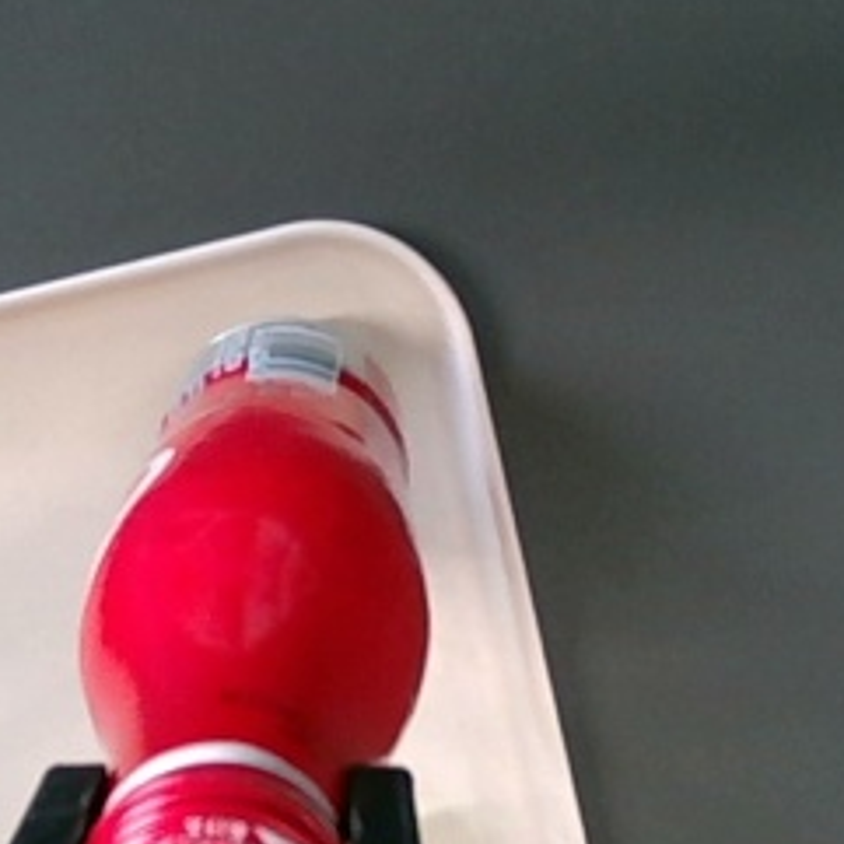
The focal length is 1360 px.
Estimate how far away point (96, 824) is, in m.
0.134
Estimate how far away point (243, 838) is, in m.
0.121
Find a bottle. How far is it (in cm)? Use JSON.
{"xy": [257, 621], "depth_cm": 15.7}
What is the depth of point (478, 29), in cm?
31.0
